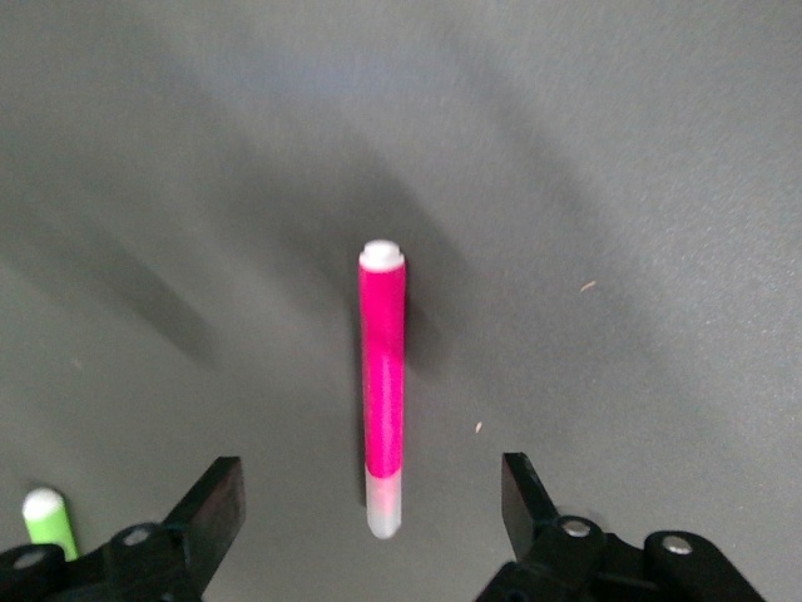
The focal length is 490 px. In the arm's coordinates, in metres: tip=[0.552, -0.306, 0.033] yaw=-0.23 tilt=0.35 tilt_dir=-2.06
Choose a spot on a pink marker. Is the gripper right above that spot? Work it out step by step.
Pink marker: at (382, 270)
Where the gripper would land: (385, 434)
Gap right in the image ≈ 0.002 m
Gap up in the image ≈ 0.068 m
Image right, in the arm's axes = (cos(yaw), sin(yaw)) = (cos(-0.23), sin(-0.23)) = (0.974, -0.228)
Image up, in the arm's axes = (-sin(yaw), cos(yaw)) = (0.228, 0.974)
Move = gap right × image right + gap up × image up = 0.002 × (0.974, -0.228) + 0.068 × (0.228, 0.974) = (0.017, 0.066) m
Goal = tip + move = (0.552, -0.306) + (0.017, 0.066) = (0.569, -0.240) m
Length of the move = √(0.017² + 0.066²) = 0.068 m
Lined up (within 0.02 m)? 0.068 ≥ 0.02, so no
